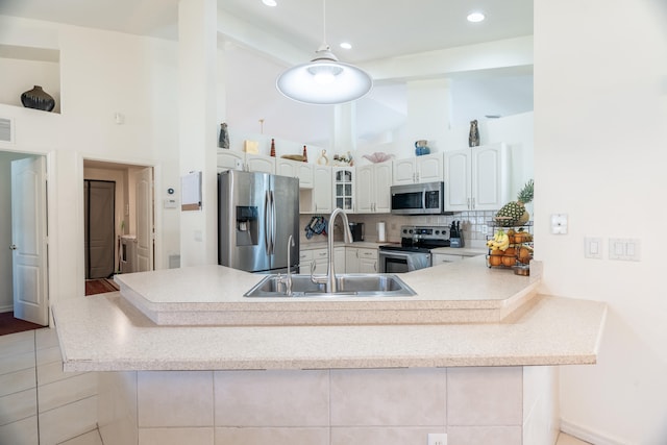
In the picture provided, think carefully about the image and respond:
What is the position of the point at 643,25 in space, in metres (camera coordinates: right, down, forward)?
(1.50, -0.96, 1.65)

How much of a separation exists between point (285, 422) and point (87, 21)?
15.4ft

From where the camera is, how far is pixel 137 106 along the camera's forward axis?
4.25m

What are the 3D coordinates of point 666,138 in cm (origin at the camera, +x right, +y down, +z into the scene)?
(156, -40, 159)

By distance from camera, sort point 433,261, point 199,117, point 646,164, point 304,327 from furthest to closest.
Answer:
point 433,261, point 199,117, point 646,164, point 304,327

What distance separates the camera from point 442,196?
13.8 ft

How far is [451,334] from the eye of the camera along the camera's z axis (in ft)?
4.23

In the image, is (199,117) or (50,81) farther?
(50,81)

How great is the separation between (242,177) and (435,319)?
2.50m

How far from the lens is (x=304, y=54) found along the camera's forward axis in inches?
189

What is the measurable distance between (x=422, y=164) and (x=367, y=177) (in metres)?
0.90

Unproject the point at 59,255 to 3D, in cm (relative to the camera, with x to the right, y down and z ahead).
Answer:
(-308, 38, 383)

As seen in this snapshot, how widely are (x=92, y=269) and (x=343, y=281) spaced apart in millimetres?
6919

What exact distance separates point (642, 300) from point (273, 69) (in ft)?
16.6

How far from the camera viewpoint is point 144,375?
1.26m

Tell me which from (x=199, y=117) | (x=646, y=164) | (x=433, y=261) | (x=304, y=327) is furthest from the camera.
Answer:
(x=433, y=261)

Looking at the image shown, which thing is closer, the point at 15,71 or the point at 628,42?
the point at 628,42

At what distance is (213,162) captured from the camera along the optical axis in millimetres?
3410

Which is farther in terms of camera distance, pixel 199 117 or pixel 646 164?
pixel 199 117

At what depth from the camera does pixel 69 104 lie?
3.82m

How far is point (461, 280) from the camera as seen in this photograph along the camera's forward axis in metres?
1.86

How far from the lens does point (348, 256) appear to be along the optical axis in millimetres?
4965

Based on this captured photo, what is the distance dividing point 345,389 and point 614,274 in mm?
1518
